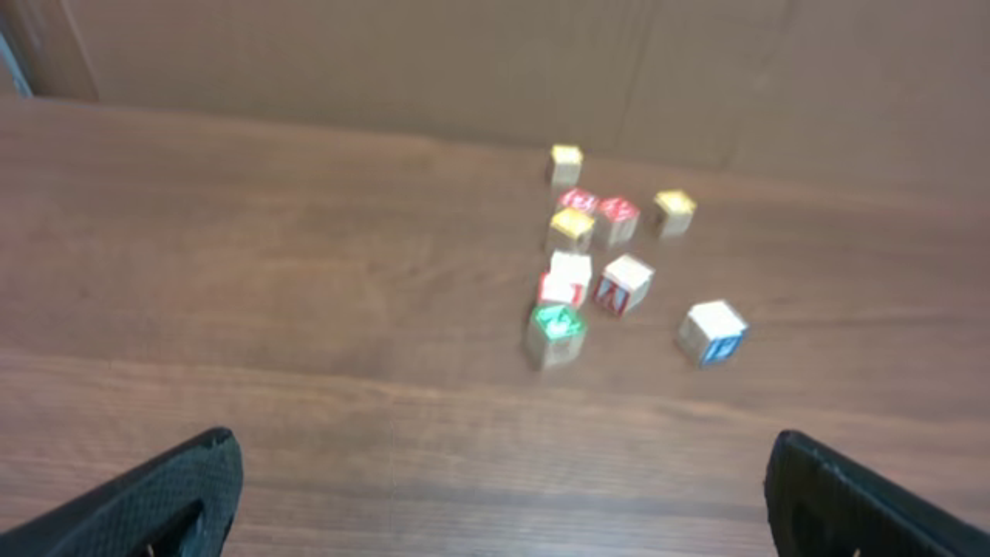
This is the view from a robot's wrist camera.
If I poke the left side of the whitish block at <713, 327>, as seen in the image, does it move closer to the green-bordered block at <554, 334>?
no

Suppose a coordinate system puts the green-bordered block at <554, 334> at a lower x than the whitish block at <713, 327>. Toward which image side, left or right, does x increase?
right

